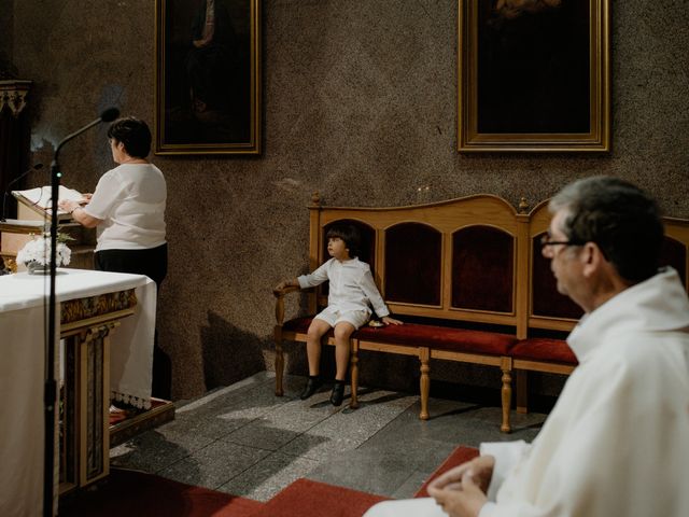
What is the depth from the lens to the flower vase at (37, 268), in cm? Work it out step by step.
Edge pixels: (25, 267), (49, 268)
Real size across the view: about 11.8 cm
Size in pixels = sqrt((49 - 25)^2 + (268 - 267)^2) = 24 px
Focal length: about 760 px
Distance = focal length * real size / size in pixels = 760 * 11.8 / 24 = 373.7 cm
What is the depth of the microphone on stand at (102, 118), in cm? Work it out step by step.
Edge pixels: (52, 162), (118, 108)
Real size across the view: about 26.7 cm
Size in pixels = sqrt((118 - 52)^2 + (162 - 108)^2) = 85 px
Distance = focal length * real size / size in pixels = 760 * 26.7 / 85 = 238.7 cm
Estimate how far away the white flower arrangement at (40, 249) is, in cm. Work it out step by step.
Edge pixels: (17, 252), (71, 253)
Real size across the view: about 26.3 cm
Size in pixels = sqrt((71 - 17)^2 + (253 - 252)^2) = 54 px
Distance = focal length * real size / size in pixels = 760 * 26.3 / 54 = 370.1 cm
